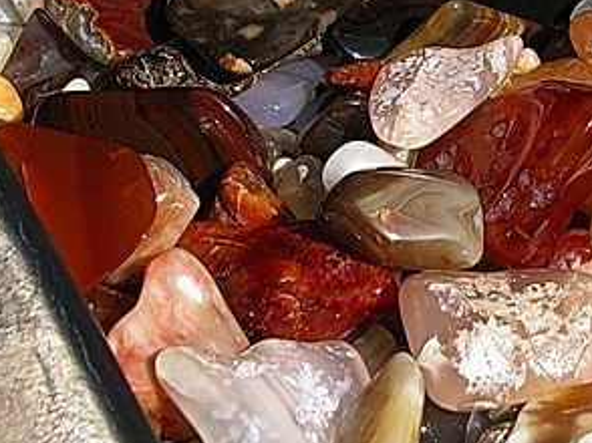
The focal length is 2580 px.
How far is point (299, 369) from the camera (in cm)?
39.7
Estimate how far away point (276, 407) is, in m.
0.391
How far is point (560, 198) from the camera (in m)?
0.426
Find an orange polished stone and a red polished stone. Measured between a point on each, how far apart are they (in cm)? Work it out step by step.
Orange polished stone: at (81, 196), depth ~ 40.3 cm
Red polished stone: at (290, 280), depth ~ 41.3 cm
Gap across the image ~ 3.5 cm
Depth gap = 41.3 - 40.3 = 1.0 cm
Total distance = sqrt(gap across the image**2 + depth gap**2) = sqrt(3.5**2 + 1.0**2) = 3.6 cm
